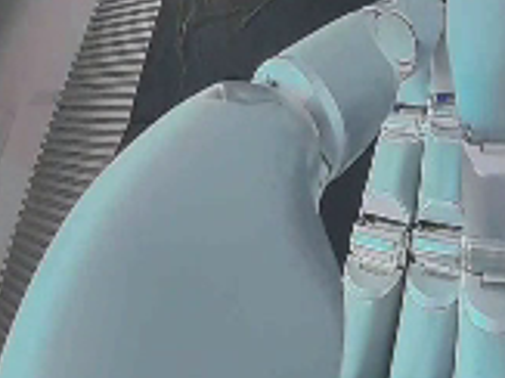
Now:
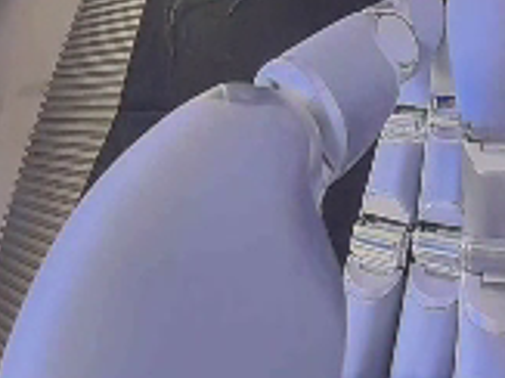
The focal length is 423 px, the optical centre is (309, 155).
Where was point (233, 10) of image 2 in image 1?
[245, 26]
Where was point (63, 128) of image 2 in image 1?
[74, 138]
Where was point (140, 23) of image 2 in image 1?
[153, 35]
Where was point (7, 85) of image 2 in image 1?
[20, 93]
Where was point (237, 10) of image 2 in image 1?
[248, 26]
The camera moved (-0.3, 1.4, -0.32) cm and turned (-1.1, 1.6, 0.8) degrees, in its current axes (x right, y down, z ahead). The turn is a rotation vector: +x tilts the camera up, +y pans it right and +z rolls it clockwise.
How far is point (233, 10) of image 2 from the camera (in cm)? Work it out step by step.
Match in image 1: (245, 26)
Lens distortion: too large to triangulate
Estimated depth ≈ 105.3 cm
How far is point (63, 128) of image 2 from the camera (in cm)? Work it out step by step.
Match in image 1: (74, 138)
Lens distortion: too large to triangulate
Estimated depth ≈ 122.8 cm
